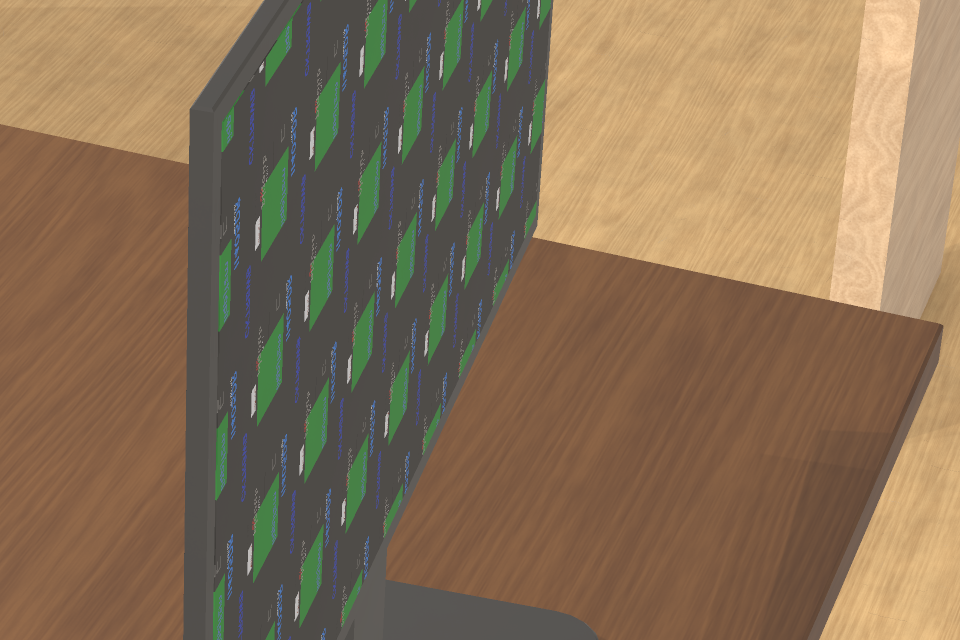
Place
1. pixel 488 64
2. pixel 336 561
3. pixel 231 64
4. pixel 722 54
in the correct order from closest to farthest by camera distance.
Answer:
1. pixel 231 64
2. pixel 336 561
3. pixel 488 64
4. pixel 722 54

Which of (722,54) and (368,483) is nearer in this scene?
(368,483)

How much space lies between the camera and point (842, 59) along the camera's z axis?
3.65m

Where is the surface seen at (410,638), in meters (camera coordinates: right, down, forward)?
(-0.032, 0.148, 1.641)

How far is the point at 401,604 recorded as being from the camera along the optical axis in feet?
5.46

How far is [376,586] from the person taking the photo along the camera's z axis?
156.1cm

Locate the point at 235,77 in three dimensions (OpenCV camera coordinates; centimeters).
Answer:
(-7.9, -7.8, 113.5)

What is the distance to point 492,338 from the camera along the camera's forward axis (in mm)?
1893

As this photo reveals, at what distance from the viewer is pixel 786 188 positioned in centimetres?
340.6

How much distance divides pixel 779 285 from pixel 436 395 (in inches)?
67.06

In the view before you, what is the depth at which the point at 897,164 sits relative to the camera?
2.87 meters

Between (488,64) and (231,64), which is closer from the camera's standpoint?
(231,64)

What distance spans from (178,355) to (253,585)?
593 mm

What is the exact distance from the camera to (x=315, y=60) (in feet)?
4.05

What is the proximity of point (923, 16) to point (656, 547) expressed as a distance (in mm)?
1179

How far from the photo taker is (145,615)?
1662mm

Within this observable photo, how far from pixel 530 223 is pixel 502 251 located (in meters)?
0.07

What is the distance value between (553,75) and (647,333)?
1.70 meters

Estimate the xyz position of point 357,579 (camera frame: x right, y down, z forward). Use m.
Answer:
(-0.051, 0.108, 1.465)

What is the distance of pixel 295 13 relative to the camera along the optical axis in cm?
119.6

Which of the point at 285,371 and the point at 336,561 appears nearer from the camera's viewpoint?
the point at 285,371

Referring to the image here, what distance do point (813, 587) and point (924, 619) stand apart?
3.675 ft

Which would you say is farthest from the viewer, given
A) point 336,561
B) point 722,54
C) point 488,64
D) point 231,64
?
point 722,54
